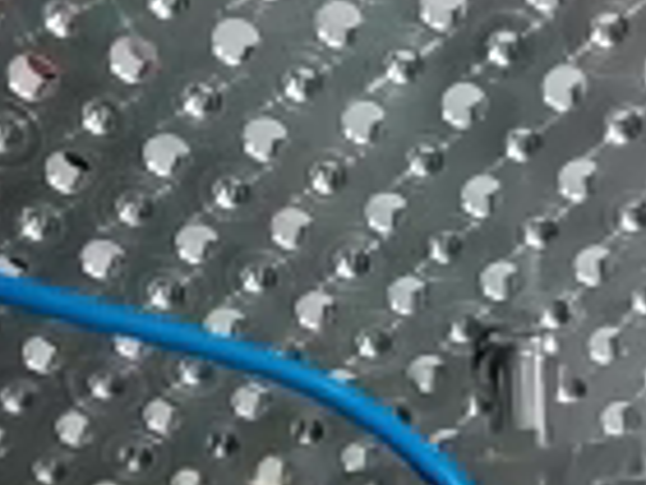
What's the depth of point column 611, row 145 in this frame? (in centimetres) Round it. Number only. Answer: 27
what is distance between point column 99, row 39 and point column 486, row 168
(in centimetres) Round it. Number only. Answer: 8
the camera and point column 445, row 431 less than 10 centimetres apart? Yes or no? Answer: no
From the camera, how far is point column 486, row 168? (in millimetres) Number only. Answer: 278
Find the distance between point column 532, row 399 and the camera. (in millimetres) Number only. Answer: 281
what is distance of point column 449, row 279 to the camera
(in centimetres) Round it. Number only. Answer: 29
